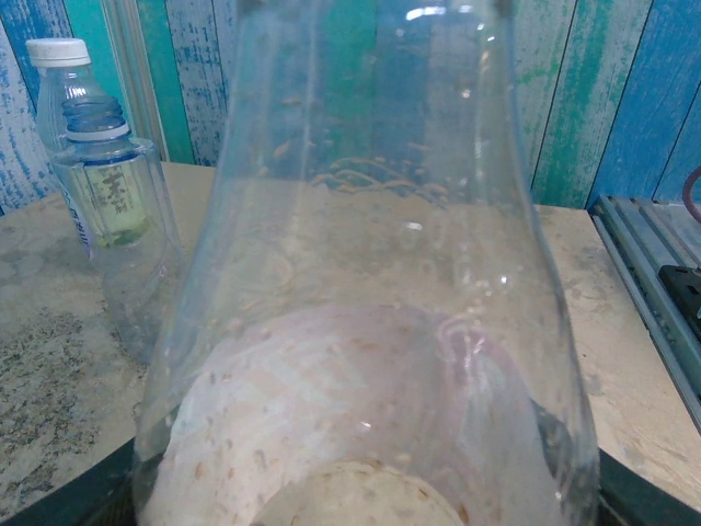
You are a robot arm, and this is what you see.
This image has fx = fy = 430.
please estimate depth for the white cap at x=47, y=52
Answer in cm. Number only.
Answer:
32.0
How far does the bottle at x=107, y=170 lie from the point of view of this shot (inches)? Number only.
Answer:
9.2
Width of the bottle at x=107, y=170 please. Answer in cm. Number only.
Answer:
4.8
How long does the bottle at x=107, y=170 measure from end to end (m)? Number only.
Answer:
0.141
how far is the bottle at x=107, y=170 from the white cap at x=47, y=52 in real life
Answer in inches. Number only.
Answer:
6.6
